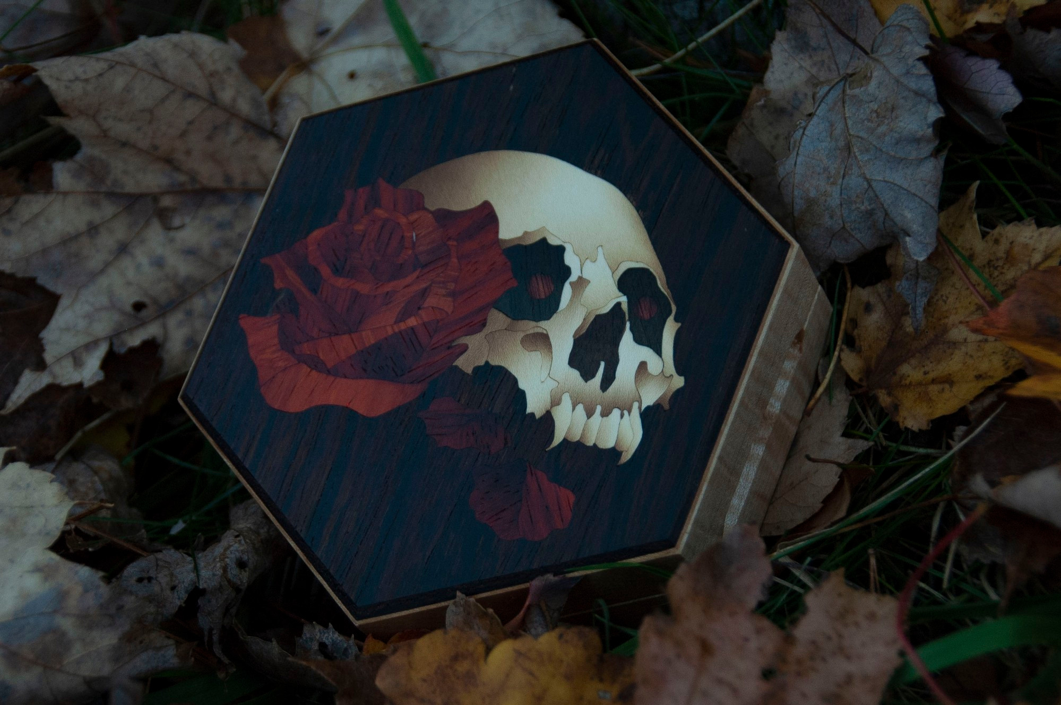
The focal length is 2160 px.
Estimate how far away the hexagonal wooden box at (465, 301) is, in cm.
46.2
